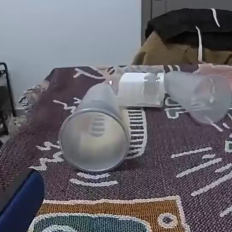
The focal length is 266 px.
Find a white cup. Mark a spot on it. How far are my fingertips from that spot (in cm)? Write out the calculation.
Where the fingertips would meet: pixel (152, 161), depth ≈ 13.1 cm
White cup: pixel (141, 89), depth ≈ 48.6 cm
Ahead = object depth - fingertip depth = 48.6 - 13.1 = 35.5 cm
Right of the fingertips ≈ -2.1 cm
Down from the fingertips ≈ -4.0 cm
Distance = sqrt(ahead^2 + right^2 + down^2) = sqrt(35.5^2 + (-2.1)^2 + (-4.0)^2) = 35.8 cm
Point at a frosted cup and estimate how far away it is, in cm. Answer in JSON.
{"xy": [97, 133], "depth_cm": 31.9}
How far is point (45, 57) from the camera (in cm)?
183.2
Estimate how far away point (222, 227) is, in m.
0.24
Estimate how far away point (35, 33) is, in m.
1.76
